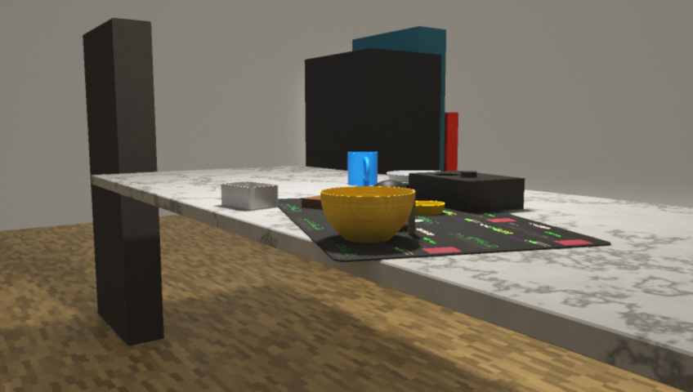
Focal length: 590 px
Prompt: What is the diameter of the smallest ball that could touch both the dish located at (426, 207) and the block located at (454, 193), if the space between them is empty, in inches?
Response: 1.1

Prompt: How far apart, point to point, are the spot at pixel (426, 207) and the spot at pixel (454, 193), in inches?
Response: 3.2

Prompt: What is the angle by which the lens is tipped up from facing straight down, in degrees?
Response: 83

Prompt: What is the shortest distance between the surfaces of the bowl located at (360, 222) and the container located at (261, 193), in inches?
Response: 10.4

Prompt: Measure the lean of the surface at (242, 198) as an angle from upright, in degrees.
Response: 0

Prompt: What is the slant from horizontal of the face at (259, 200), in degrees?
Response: 90

